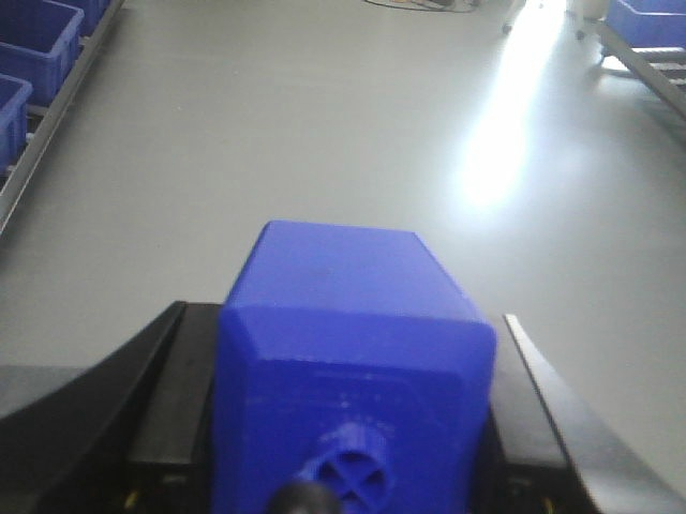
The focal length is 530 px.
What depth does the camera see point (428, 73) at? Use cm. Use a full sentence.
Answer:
The range from the camera to point (428, 73) is 251.9 cm.
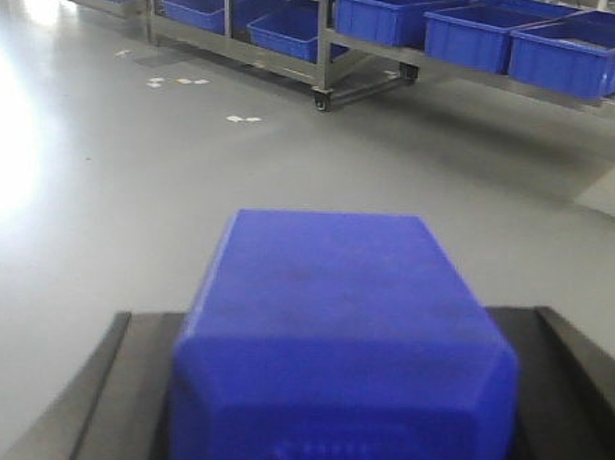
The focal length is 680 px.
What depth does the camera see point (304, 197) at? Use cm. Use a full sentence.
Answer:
The range from the camera to point (304, 197) is 229.6 cm.
